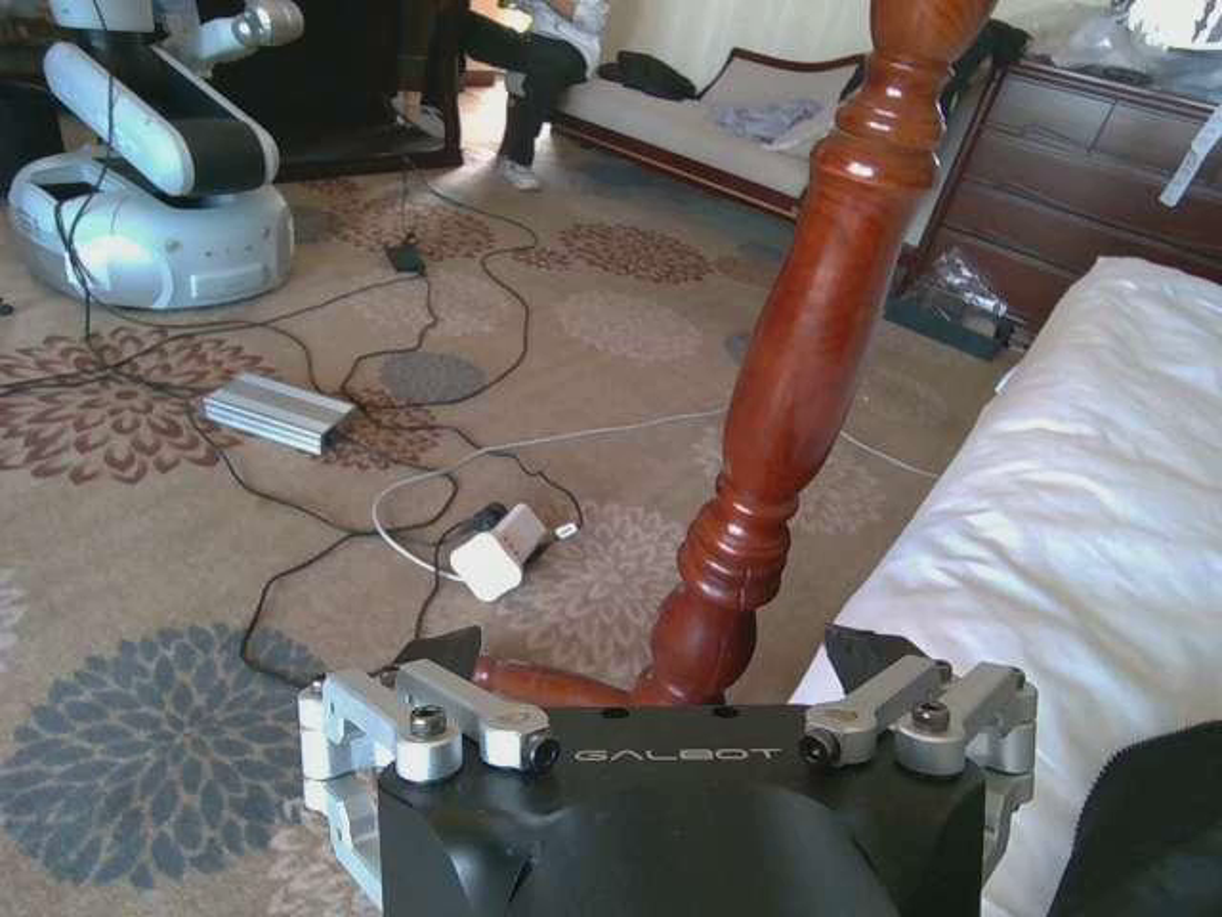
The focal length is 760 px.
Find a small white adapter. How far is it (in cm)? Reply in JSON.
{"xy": [489, 562], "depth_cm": 121.0}
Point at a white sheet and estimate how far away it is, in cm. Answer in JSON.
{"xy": [1058, 554], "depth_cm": 53.7}
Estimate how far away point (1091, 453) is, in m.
0.672
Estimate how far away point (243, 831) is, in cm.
87.2
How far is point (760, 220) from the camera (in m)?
3.502
